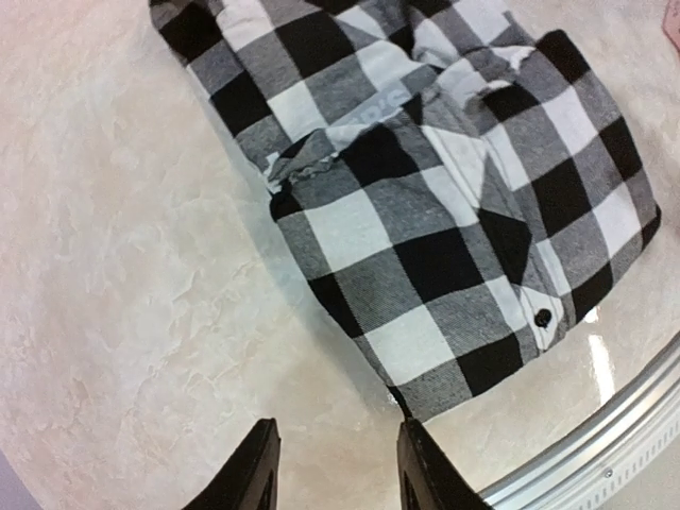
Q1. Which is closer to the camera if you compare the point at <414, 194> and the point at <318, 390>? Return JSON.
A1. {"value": "point at <414, 194>"}

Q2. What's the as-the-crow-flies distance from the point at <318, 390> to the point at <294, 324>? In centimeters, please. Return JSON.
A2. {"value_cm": 5.0}

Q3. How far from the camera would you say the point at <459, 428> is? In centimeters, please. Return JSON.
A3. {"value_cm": 24.2}

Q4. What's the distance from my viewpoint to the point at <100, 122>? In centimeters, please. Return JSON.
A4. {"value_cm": 22.1}

